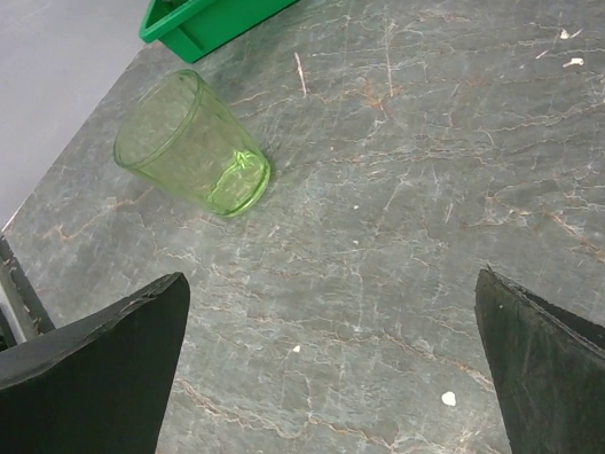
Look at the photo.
Prompt: Does the green cup measure under 3.1 cm across?
Response: nope

Prompt: Which way sideways should the green cup move so that it sits halfway across the photo horizontally?
Response: right

